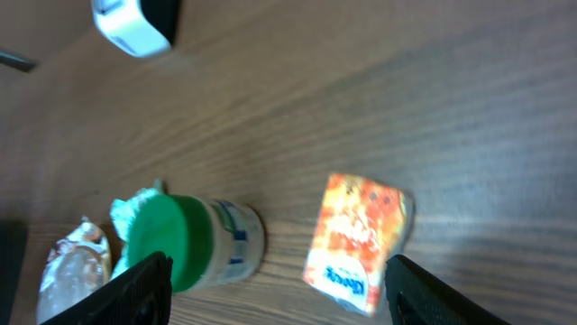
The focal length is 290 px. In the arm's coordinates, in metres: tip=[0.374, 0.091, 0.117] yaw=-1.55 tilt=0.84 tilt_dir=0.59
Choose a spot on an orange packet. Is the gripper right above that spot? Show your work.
Orange packet: at (355, 239)
Spot straight below the gripper: (368, 254)
Error right in the image ≈ -0.008 m
Error up in the image ≈ 0.009 m
Image right, in the arm's axes = (cos(yaw), sin(yaw)) = (cos(-1.55), sin(-1.55)) = (0.021, -1.000)
Image up, in the arm's axes = (-sin(yaw), cos(yaw)) = (1.000, 0.021)
Move = error right × image right + error up × image up = -0.008 × (0.021, -1.000) + 0.009 × (1.000, 0.021) = (0.009, 0.008) m
Target = tip + move = (0.374, 0.091) + (0.009, 0.008) = (0.383, 0.099) m
Distance to move = √(0.009² + 0.008²) = 0.012 m
Lined up (within 0.02 m)? 0.012 < 0.02, so yes
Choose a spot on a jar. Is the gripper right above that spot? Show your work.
Jar: at (195, 244)
Spot straight below the gripper: (368, 254)
Error right in the image ≈ -0.094 m
Error up in the image ≈ 0.005 m
Image right, in the arm's axes = (cos(yaw), sin(yaw)) = (cos(-1.55), sin(-1.55)) = (0.021, -1.000)
Image up, in the arm's axes = (-sin(yaw), cos(yaw)) = (1.000, 0.021)
Move = error right × image right + error up × image up = -0.094 × (0.021, -1.000) + 0.005 × (1.000, 0.021) = (0.003, 0.094) m
Target = tip + move = (0.374, 0.091) + (0.003, 0.094) = (0.377, 0.185) m
Distance to move = √(0.003² + 0.094²) = 0.094 m
Lined up (within 0.02 m)? 0.094 ≥ 0.02, so no
